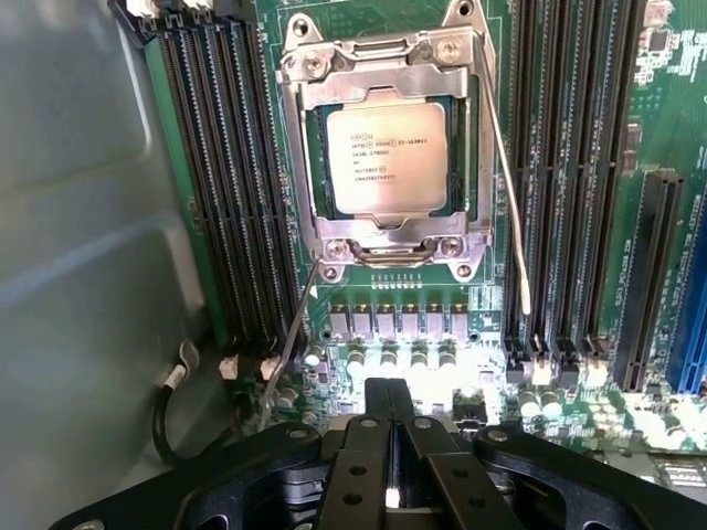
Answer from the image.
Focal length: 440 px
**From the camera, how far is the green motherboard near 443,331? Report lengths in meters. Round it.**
around 0.19 m

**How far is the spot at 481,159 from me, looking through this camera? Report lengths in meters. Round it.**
around 0.16 m

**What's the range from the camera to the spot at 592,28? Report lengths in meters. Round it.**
around 0.14 m

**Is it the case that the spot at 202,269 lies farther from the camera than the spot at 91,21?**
yes

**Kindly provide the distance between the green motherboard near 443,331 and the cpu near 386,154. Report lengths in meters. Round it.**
around 0.08 m

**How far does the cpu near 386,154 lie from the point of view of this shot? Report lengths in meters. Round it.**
around 0.16 m

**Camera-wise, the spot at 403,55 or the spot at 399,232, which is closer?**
the spot at 403,55

